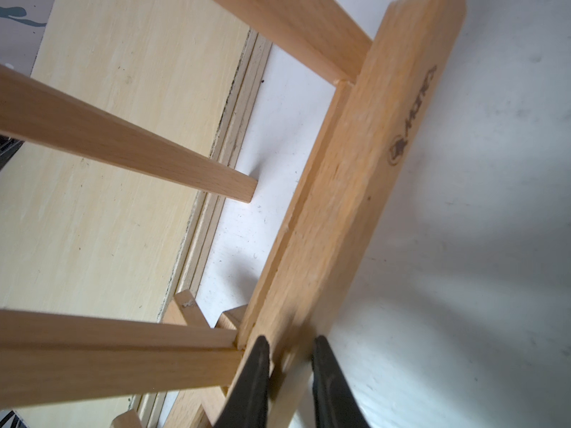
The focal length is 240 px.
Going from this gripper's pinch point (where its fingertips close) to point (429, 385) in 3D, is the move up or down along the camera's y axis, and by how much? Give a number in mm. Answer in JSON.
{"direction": "down", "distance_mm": 23}

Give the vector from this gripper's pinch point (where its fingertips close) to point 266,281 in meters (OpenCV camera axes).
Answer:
(-0.011, -0.022, 0.012)

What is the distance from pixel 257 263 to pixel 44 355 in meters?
0.12

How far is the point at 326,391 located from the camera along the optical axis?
0.07 metres

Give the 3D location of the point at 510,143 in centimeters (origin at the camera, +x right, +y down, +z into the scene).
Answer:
(9.9, -2.9, 10.3)

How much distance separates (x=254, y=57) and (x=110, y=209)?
0.22 metres

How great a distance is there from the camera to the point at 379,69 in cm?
9.1

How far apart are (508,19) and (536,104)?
44 millimetres

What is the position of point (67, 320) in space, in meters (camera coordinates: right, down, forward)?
(-0.066, 0.030, 0.075)

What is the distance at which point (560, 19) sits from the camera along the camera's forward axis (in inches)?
3.91

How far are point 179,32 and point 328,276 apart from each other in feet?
0.94

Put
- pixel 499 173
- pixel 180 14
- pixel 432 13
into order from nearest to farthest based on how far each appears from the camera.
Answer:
1. pixel 432 13
2. pixel 499 173
3. pixel 180 14

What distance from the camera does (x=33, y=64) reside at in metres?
0.50

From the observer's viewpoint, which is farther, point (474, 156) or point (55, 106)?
point (474, 156)

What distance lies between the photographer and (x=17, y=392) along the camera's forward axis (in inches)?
2.49

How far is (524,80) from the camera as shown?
0.10m

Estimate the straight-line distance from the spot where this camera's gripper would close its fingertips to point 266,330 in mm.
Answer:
13

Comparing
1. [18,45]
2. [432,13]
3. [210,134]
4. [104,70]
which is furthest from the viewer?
[18,45]

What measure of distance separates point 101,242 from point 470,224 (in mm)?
331

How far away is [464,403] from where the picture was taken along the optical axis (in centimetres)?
10.0

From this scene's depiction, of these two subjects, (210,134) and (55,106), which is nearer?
(55,106)

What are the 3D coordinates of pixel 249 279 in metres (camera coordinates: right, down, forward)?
(-0.027, 0.045, 0.180)

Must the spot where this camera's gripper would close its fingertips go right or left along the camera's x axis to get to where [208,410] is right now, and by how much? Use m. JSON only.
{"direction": "left", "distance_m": 0.044}

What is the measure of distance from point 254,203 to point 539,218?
0.522 feet

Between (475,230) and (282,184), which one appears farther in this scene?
(282,184)

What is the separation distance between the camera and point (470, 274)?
105 mm

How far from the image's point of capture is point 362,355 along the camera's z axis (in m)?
0.13
